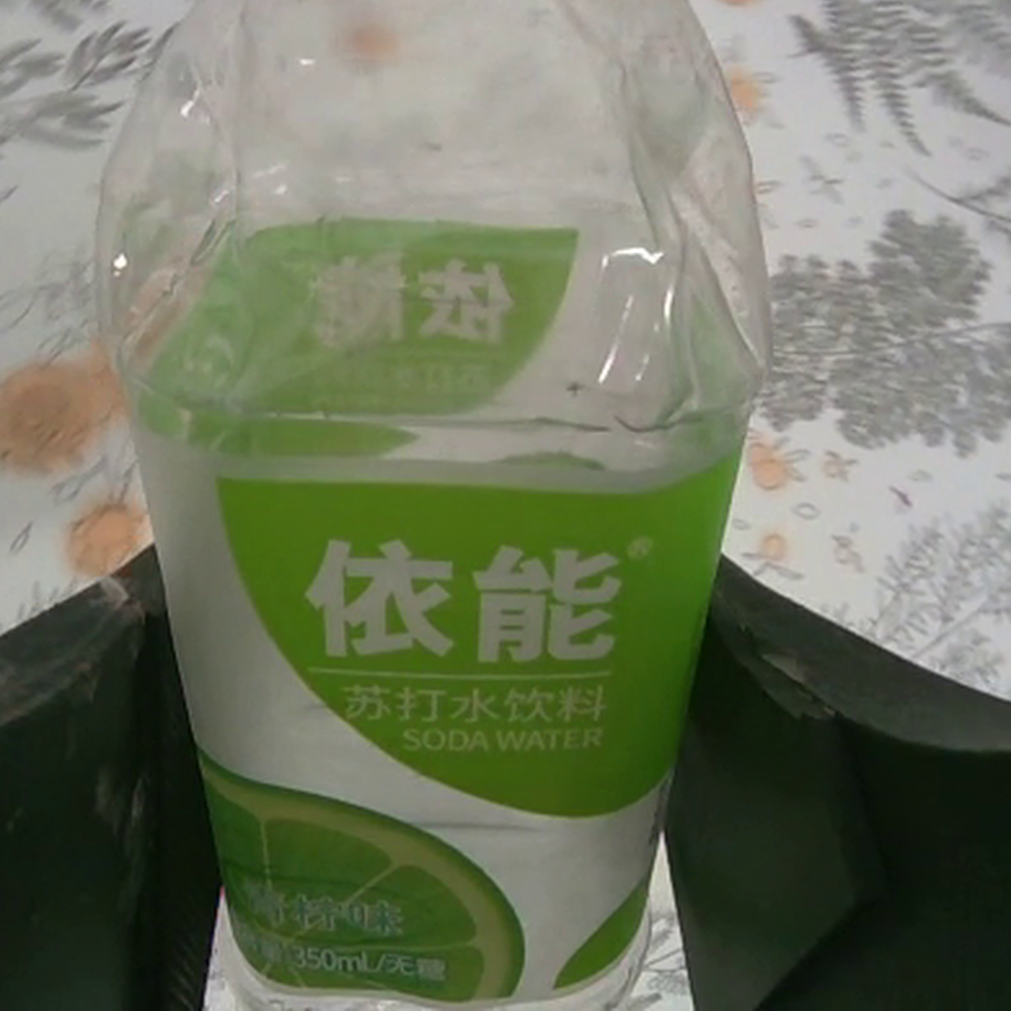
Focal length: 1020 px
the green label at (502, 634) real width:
3.9 centimeters
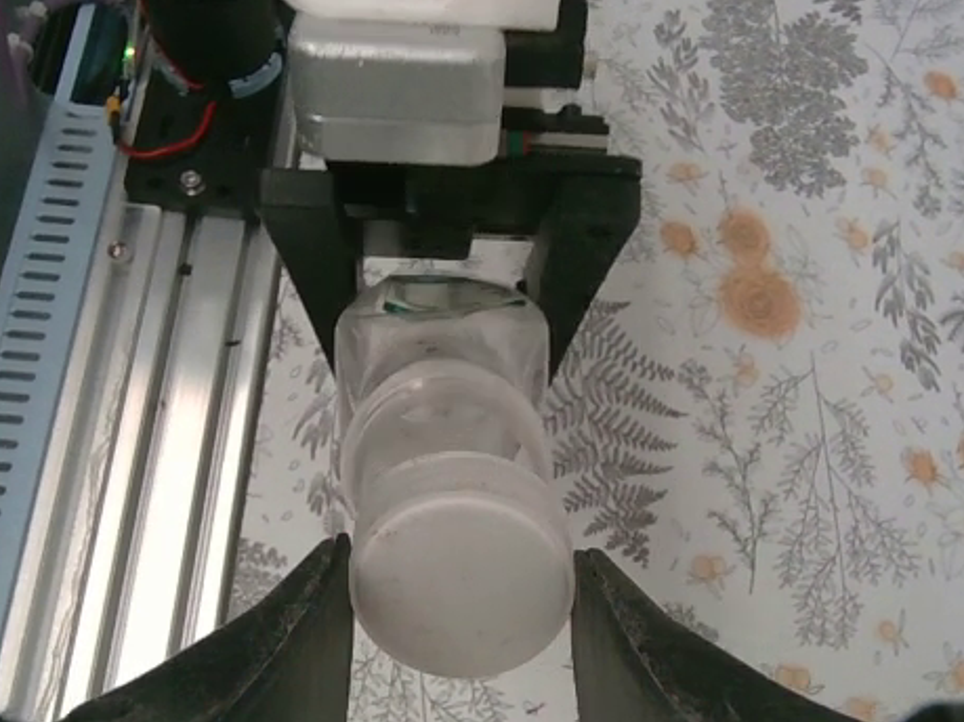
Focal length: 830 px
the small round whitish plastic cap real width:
3.7 centimeters
